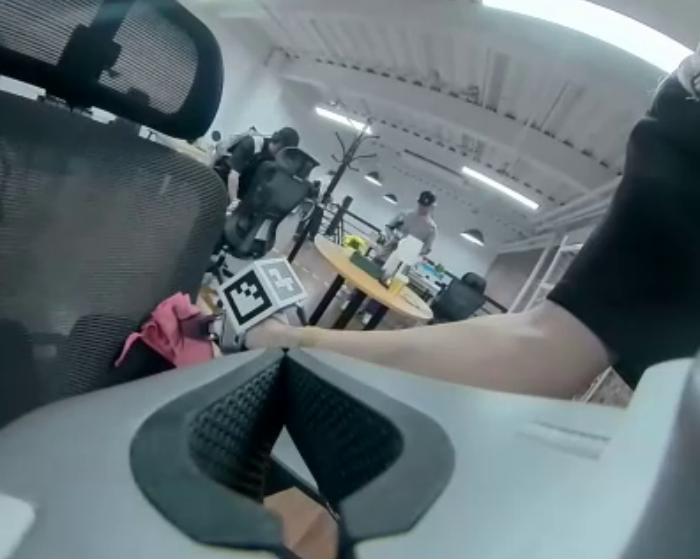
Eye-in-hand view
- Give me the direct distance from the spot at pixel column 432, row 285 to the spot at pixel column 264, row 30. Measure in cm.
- 446.1 cm
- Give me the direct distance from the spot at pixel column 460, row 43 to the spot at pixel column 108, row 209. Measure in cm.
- 292.7 cm
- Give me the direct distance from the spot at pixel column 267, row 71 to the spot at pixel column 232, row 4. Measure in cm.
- 138.8 cm
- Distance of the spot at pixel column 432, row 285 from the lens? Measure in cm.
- 346.0 cm
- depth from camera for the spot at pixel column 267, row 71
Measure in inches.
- 135.3 in
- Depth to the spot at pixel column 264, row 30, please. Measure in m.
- 2.818 m
